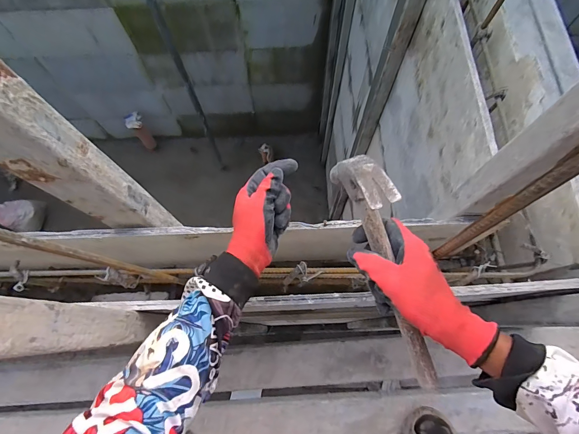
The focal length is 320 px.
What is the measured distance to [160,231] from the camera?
20.51 inches

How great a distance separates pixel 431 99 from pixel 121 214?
0.707 metres

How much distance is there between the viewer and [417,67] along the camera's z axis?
0.830m

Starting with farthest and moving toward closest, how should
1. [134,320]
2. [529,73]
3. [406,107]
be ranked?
[406,107] > [529,73] > [134,320]

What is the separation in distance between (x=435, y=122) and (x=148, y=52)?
2049 millimetres

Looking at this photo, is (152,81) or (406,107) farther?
(152,81)

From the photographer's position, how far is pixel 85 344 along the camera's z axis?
1.157ft

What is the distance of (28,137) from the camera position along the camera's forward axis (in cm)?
29.0

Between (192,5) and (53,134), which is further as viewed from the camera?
(192,5)

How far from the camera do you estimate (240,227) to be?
0.415 m

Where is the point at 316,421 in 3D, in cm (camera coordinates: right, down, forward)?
(5.3, 39.5, 62.0)

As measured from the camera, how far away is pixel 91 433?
0.288 m

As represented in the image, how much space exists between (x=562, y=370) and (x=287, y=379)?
0.475 meters

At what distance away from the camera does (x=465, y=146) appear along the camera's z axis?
622 mm

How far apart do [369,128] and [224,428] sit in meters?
1.049

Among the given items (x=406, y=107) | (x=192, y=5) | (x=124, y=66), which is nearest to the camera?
(x=406, y=107)

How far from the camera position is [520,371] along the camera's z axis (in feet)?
0.916

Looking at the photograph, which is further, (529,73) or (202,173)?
(202,173)

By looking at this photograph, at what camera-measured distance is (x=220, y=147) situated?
277.5 cm

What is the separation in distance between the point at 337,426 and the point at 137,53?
7.738 feet

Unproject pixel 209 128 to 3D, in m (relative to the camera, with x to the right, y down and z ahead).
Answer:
(-0.649, -0.722, 2.615)

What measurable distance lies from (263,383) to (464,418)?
0.390m

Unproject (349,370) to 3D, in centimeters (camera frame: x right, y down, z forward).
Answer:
(11.9, 30.6, 64.0)
